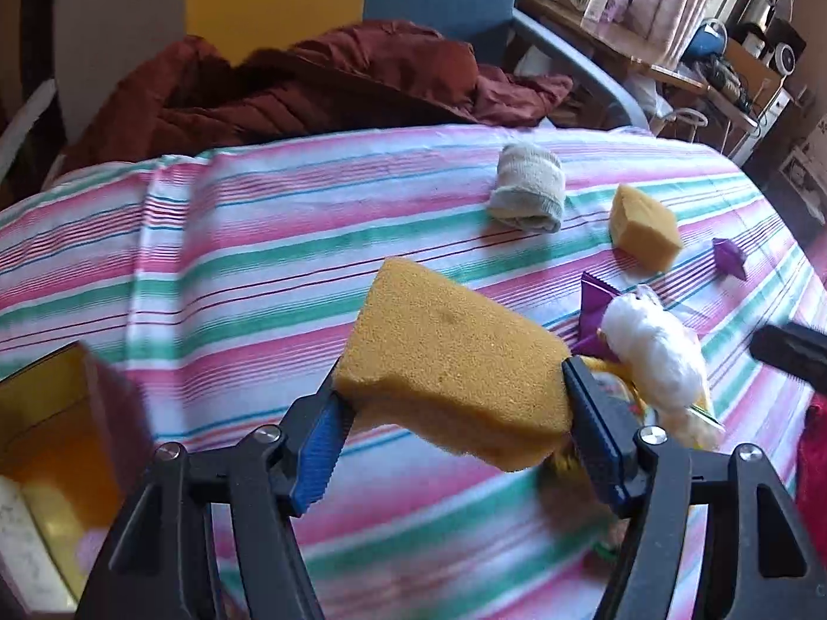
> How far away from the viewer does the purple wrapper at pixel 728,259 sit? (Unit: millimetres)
309 mm
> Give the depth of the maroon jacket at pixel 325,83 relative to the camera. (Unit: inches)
13.3 in
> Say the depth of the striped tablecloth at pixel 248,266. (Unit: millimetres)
200 mm
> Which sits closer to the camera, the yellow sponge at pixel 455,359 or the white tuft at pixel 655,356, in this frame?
The yellow sponge
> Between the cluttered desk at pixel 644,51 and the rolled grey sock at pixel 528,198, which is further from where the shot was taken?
The cluttered desk
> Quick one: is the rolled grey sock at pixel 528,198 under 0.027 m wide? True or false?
False
